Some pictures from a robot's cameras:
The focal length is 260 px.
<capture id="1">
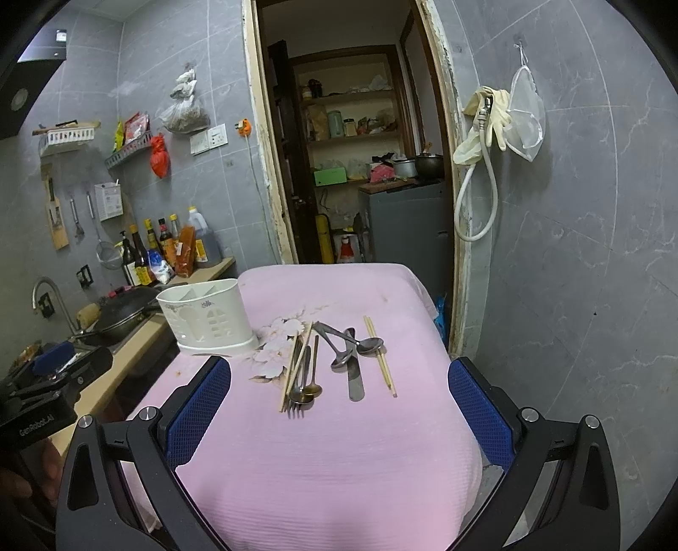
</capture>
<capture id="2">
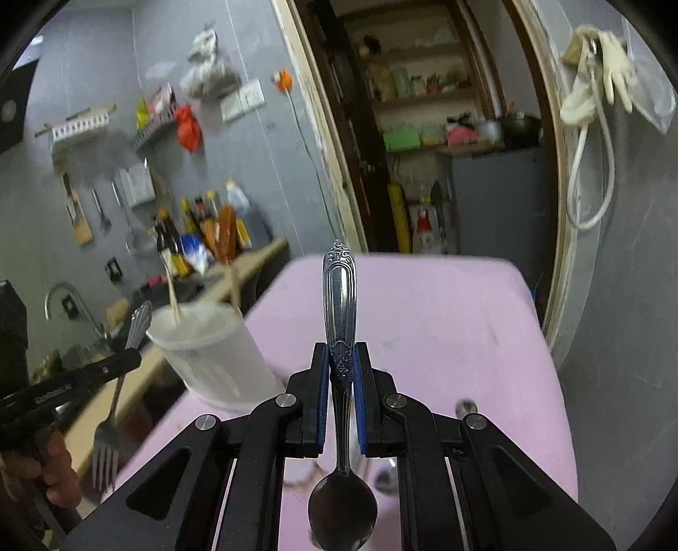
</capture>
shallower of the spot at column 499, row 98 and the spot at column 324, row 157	the spot at column 324, row 157
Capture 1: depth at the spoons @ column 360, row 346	40.1cm
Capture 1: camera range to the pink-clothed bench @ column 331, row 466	22.9cm
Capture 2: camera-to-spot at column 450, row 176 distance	97.0cm
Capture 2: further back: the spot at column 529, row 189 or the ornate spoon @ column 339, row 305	the spot at column 529, row 189
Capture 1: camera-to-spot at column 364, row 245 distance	185.9cm
